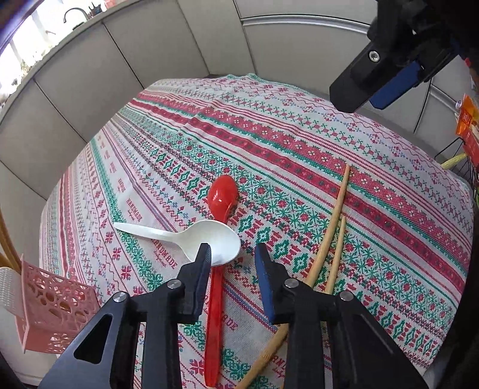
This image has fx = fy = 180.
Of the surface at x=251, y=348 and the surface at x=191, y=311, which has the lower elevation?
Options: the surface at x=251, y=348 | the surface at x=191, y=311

the surface at x=251, y=348

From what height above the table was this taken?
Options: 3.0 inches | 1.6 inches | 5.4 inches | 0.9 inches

5.4 inches

